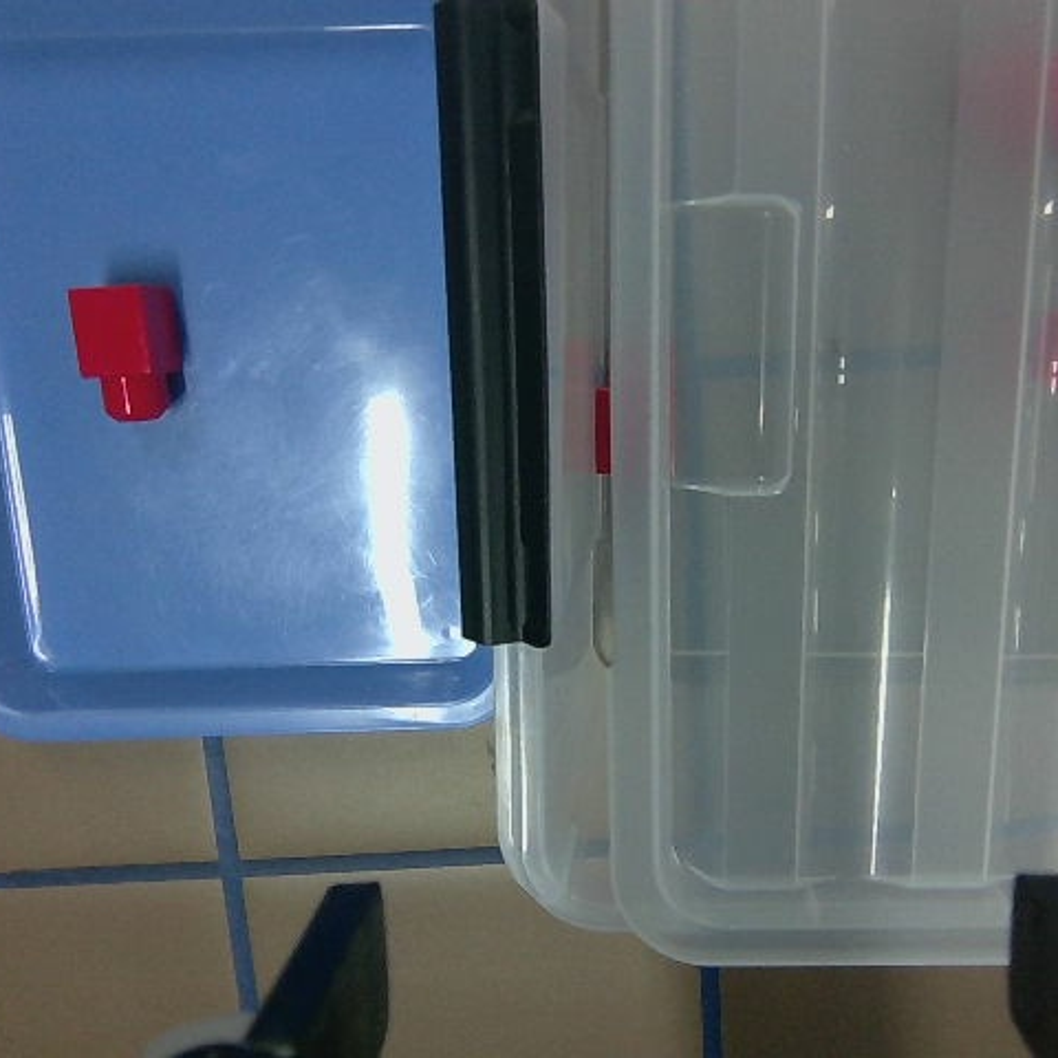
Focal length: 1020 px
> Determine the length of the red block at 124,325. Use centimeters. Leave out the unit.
5.7
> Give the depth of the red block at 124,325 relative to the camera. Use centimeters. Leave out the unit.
43.1
